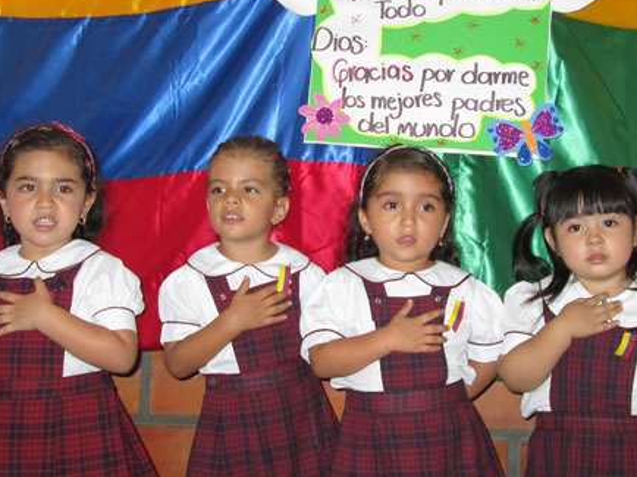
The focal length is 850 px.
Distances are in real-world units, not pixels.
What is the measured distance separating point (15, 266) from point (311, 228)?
720 millimetres

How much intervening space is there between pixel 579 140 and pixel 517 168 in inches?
6.7

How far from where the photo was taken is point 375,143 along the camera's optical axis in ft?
7.10

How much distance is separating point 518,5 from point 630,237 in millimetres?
679

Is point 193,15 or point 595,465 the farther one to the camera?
point 193,15

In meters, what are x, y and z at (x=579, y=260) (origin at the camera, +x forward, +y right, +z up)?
(1.80, 0.56, -0.05)

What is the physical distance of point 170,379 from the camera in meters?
2.36

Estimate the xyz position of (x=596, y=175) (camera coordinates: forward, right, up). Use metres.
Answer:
(1.81, 0.60, 0.14)

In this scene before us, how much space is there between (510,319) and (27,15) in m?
1.49

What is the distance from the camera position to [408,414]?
72.1 inches

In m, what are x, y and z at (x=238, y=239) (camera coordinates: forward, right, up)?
(1.96, -0.18, 0.00)

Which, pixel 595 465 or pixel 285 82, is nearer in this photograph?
pixel 595 465

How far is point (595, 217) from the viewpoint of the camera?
5.85 feet

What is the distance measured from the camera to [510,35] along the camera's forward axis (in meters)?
2.10

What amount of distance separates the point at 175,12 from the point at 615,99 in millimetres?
1165

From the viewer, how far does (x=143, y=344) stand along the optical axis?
2.24 meters

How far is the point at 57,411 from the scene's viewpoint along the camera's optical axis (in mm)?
1902

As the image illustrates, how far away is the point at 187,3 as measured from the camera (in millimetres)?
2212

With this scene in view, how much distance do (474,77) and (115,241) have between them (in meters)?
1.03

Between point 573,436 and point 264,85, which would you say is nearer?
point 573,436

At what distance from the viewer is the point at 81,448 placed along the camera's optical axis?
1900mm
